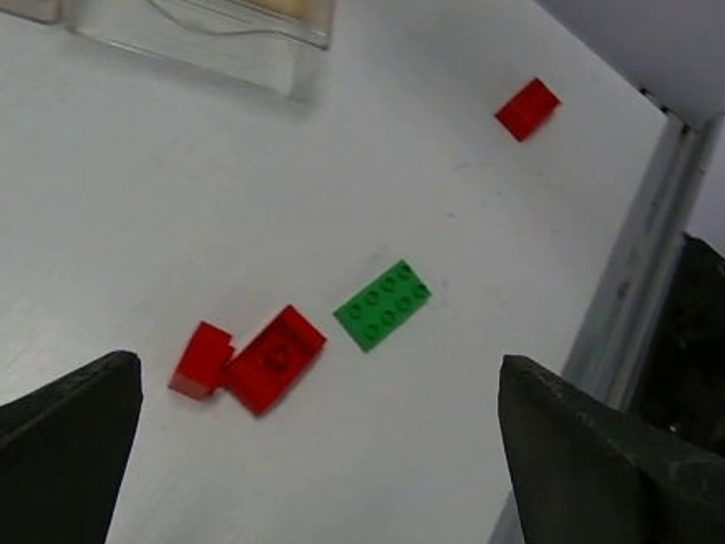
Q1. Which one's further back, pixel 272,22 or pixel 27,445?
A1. pixel 272,22

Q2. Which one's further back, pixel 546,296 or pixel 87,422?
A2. pixel 546,296

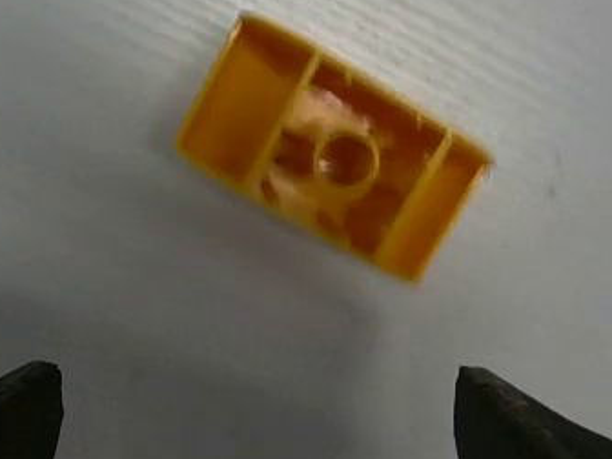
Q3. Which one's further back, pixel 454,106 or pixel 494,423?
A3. pixel 454,106

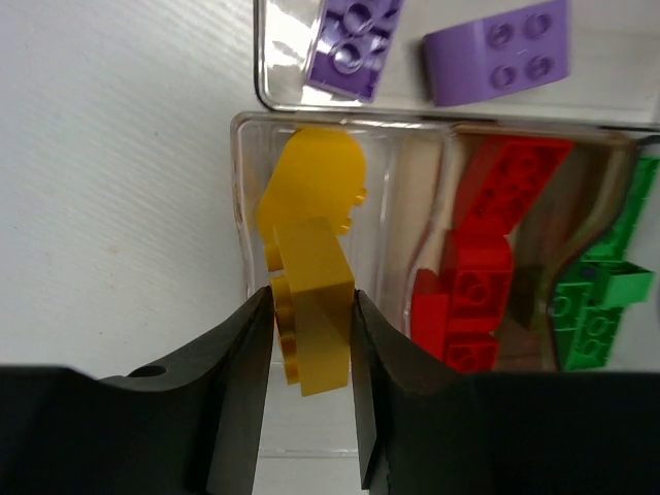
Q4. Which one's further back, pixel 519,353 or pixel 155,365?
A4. pixel 519,353

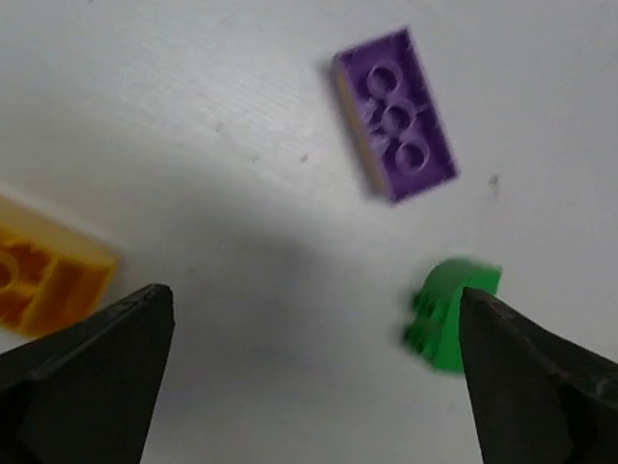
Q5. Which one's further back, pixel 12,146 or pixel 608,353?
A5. pixel 608,353

